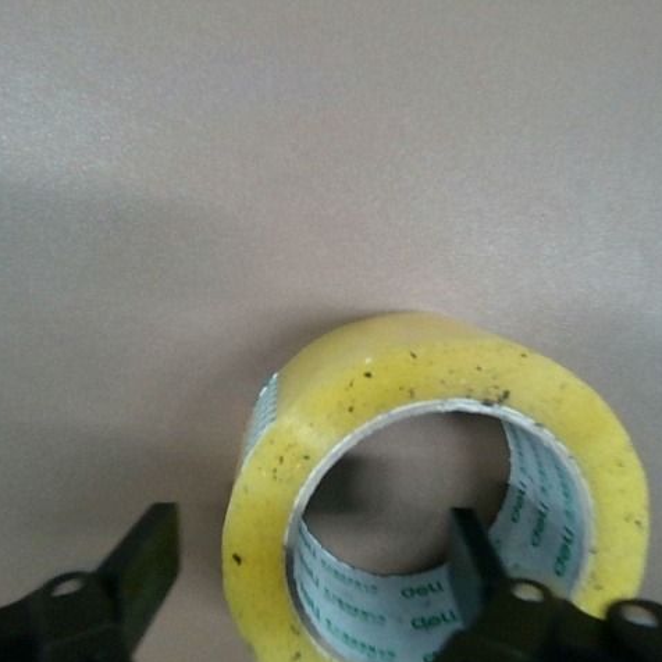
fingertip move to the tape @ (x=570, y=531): right: 7 cm; up: 1 cm; back: 2 cm
